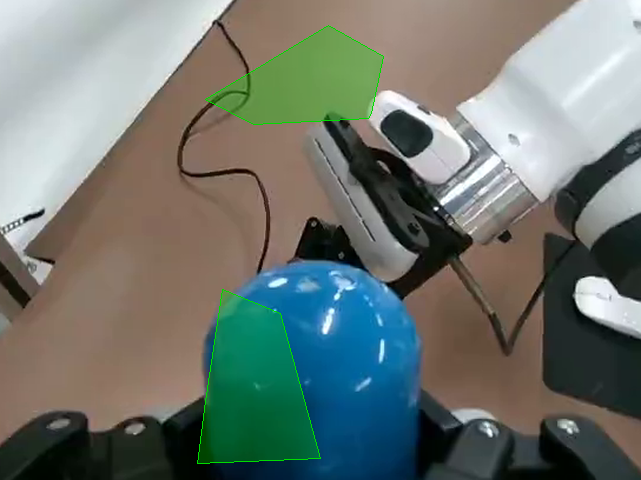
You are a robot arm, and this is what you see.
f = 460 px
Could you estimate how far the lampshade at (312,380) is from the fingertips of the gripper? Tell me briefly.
The gap between the jaw tips and the lampshade at (312,380) is about 2 inches.

